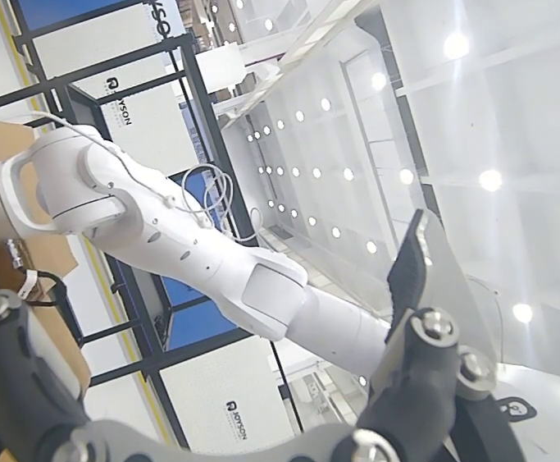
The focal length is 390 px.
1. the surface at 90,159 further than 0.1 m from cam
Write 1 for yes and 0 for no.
1
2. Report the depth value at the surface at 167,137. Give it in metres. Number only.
3.07
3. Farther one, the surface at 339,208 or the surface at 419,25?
surface at 339,208
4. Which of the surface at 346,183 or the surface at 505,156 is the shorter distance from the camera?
surface at 505,156
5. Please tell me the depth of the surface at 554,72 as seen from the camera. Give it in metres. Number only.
3.56
